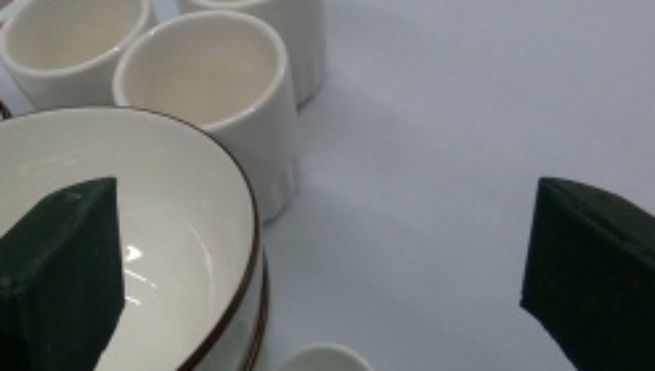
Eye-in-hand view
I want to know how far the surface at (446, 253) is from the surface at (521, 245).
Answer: ~0.029 m
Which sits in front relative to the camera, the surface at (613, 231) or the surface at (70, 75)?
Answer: The surface at (613, 231)
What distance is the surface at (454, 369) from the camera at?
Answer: ~0.205 m
